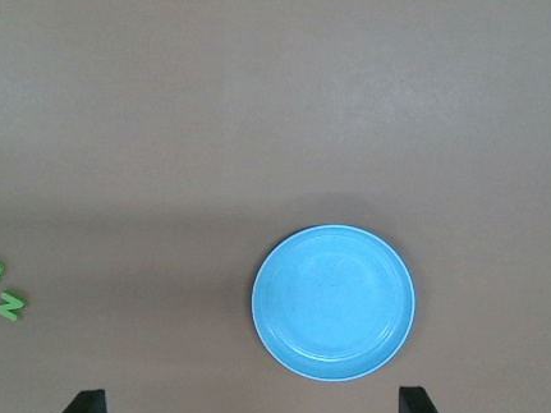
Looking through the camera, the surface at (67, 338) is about 64.3cm away.
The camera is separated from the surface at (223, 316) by 62.9cm.
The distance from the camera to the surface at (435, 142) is 59.0cm.
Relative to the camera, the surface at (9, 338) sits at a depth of 64.8cm.
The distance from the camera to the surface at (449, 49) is 57.7cm.
